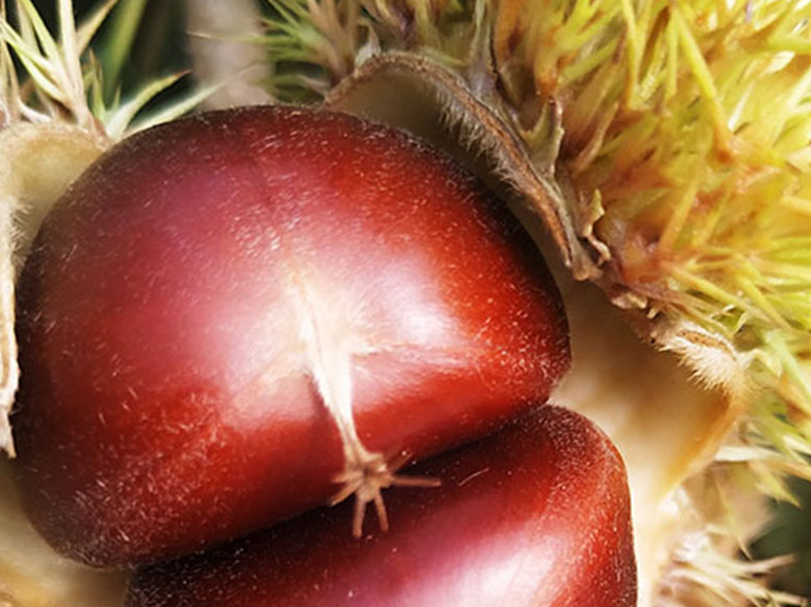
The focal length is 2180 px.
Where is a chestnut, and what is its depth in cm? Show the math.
Location: (264, 329)
Opposite edges: (13, 422), (527, 236)
Span in pixels = √((527 - 13)² + (422 - 236)²) = 547 px
Real span ≈ 2.9 cm
Distance from the camera = focal length · real span / span in pixels = 2180 · 2.9 / 547 = 11.6 cm
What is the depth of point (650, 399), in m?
0.135
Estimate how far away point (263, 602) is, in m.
0.119
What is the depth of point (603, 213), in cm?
12.1
